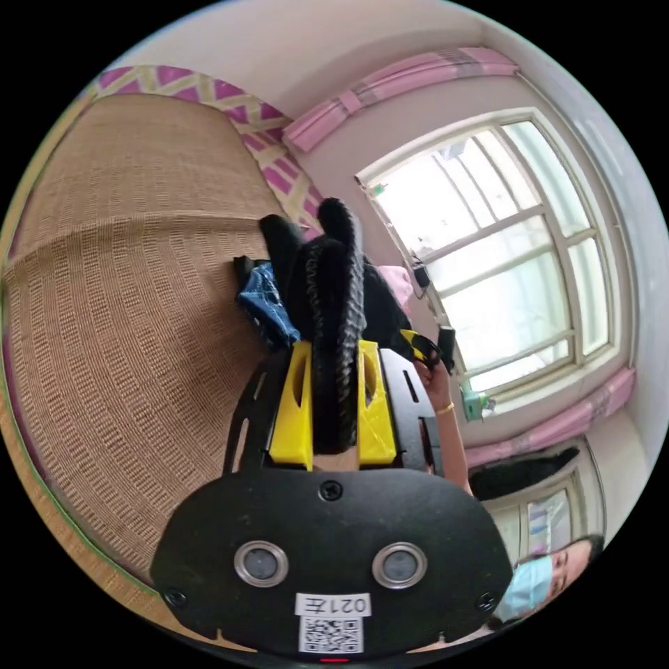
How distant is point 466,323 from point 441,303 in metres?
0.326

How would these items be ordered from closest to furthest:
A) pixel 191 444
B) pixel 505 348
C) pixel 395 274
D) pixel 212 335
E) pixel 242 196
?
pixel 191 444 → pixel 212 335 → pixel 242 196 → pixel 395 274 → pixel 505 348

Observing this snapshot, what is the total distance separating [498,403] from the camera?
60.65 inches

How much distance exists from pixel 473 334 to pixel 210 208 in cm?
202.7

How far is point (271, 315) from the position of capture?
1.536 ft

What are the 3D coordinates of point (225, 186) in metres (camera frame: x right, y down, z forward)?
(-0.443, -0.611, 0.564)

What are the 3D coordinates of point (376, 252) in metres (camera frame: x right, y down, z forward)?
(0.319, -0.695, 1.455)

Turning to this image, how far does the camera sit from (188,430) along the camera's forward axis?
0.958 feet

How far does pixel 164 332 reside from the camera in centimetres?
31.2

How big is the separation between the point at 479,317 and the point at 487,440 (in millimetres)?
1322

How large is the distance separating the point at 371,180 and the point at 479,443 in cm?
275.8

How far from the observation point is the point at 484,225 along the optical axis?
3.851ft

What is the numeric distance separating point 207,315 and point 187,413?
0.229 m

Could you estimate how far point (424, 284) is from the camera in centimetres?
143.9

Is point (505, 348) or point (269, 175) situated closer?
point (269, 175)

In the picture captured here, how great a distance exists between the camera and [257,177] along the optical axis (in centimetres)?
75.4

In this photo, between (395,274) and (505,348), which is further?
(505,348)

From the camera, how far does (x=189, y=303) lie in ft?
1.241

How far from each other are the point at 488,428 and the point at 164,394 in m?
2.410

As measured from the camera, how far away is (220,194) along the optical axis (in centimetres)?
53.7

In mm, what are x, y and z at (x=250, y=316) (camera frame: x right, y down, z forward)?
(-234, -64, 504)

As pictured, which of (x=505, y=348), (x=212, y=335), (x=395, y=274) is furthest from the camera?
(x=505, y=348)

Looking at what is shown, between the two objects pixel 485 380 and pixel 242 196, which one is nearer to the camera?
pixel 242 196
